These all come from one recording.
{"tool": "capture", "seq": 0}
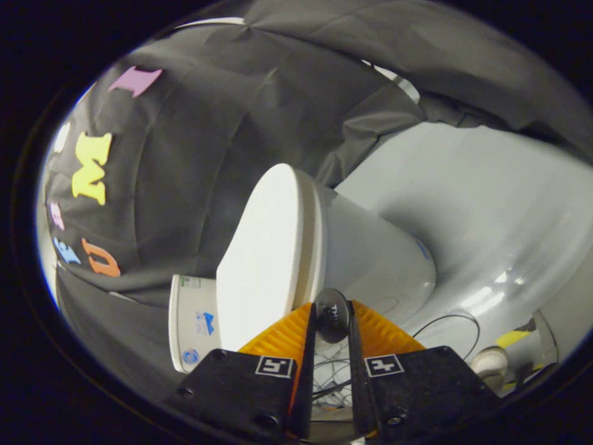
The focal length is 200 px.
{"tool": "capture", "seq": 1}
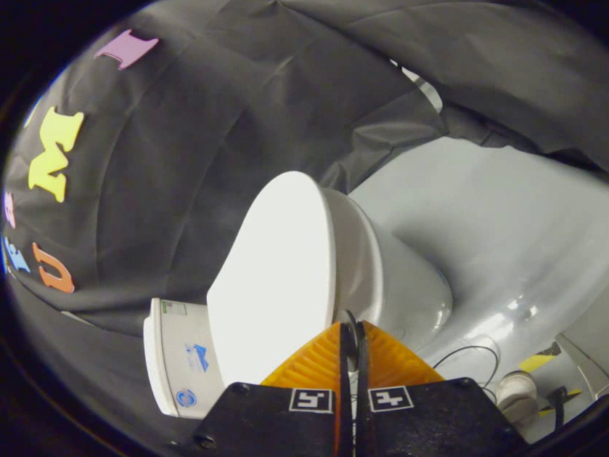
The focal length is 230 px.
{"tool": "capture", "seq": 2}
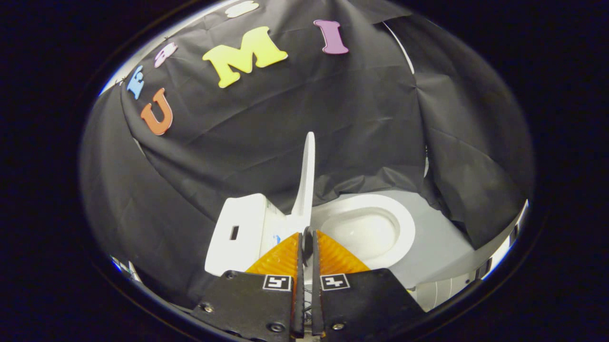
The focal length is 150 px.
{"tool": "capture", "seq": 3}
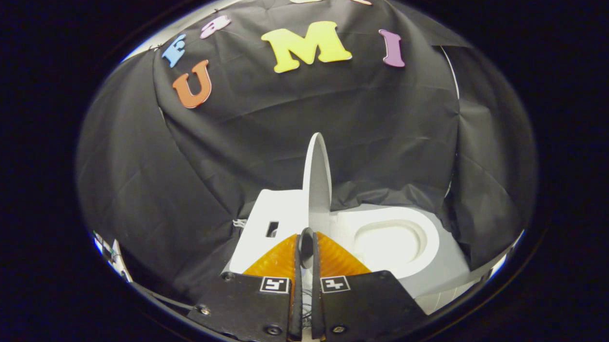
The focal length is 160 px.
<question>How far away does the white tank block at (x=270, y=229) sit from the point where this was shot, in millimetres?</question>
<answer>424 mm.</answer>
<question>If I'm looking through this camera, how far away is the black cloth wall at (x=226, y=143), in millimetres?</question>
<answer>926 mm.</answer>
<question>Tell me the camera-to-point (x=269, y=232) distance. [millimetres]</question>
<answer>414 mm.</answer>
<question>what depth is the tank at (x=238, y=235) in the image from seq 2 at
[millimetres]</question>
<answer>403 mm.</answer>
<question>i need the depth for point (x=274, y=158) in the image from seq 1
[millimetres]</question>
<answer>918 mm.</answer>
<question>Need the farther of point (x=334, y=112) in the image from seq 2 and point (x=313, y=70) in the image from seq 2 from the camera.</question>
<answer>Point (x=334, y=112) in the image from seq 2.</answer>
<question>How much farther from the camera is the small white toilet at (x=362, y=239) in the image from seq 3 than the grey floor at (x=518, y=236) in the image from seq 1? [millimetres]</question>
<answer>210 mm.</answer>
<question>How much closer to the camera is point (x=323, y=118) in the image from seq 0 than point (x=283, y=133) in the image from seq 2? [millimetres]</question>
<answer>119 mm.</answer>
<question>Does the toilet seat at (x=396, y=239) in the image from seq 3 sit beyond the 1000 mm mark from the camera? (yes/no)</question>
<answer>No.</answer>
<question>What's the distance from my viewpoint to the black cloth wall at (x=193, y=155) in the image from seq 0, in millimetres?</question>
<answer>752 mm.</answer>
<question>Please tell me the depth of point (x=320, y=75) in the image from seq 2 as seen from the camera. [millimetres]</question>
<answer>650 mm.</answer>
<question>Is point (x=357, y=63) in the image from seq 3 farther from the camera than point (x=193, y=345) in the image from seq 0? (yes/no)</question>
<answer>Yes.</answer>
